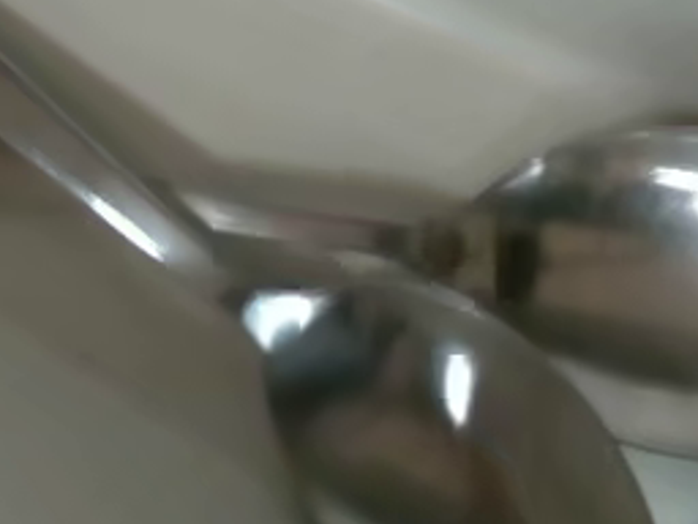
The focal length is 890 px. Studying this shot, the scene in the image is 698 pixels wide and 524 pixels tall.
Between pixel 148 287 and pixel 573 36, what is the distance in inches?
3.00

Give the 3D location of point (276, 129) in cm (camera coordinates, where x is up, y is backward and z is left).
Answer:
(2.1, -13.9, 1.1)

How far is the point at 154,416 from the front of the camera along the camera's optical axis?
0.468 feet

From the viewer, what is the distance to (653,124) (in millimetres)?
125

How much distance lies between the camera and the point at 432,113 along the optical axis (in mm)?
133

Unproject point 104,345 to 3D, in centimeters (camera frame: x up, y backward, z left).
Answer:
(-1.4, -14.5, 4.0)

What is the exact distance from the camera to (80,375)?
14.6 cm

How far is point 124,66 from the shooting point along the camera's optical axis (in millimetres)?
145

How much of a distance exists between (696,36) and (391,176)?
4.8 cm

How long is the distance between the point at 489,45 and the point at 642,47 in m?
0.022

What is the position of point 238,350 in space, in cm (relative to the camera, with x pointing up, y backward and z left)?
(-1.4, -13.7, 1.7)

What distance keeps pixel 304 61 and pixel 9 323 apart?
0.217 ft

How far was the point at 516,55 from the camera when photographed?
130 mm

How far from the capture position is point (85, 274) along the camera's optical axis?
0.477 ft

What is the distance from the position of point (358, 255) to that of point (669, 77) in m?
0.052

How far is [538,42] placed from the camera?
0.130 meters

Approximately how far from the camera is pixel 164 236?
14.1 centimetres

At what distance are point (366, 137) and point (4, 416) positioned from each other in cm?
7.4
